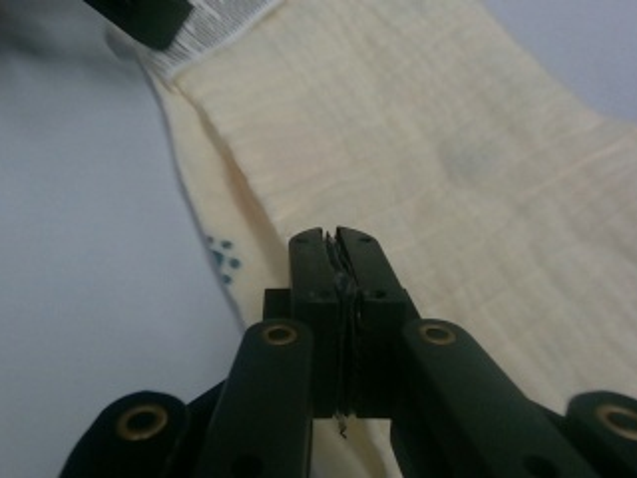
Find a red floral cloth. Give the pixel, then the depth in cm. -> Not in view
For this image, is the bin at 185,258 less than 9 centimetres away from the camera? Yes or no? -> Not in this picture
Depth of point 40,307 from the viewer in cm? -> 13.1 centimetres
